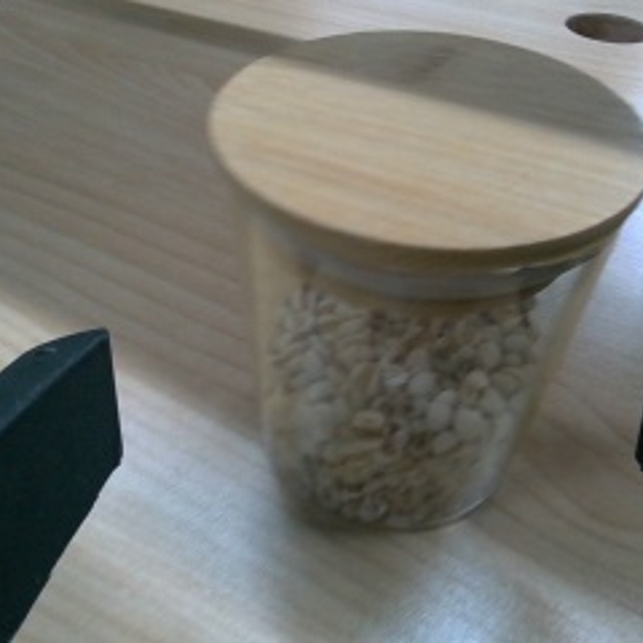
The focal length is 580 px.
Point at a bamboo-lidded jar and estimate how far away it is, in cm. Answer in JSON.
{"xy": [438, 162], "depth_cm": 8.3}
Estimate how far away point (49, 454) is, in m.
0.07
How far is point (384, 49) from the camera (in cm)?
10.9
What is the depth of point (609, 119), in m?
0.09
